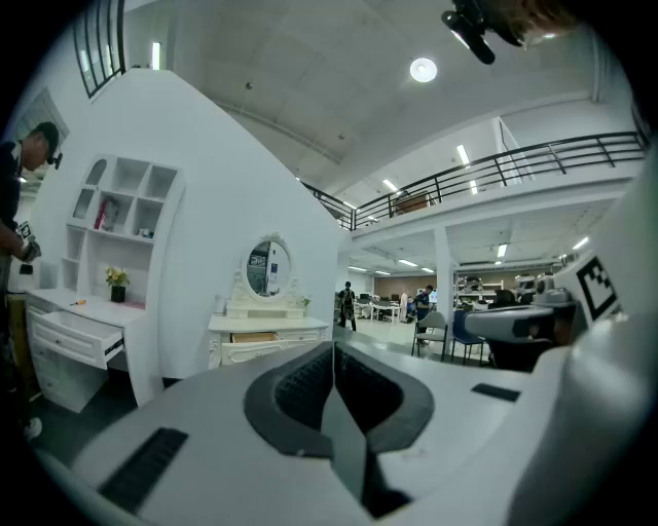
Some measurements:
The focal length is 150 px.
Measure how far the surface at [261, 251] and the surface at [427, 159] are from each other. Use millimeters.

around 5949 millimeters

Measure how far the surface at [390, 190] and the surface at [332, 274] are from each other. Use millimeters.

around 5930 millimeters

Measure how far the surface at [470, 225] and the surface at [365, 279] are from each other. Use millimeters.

around 4906 millimeters

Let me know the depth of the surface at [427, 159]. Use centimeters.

around 418.6 centimeters

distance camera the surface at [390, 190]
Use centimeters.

around 615.1 centimeters

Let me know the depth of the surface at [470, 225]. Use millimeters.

around 2240 millimeters

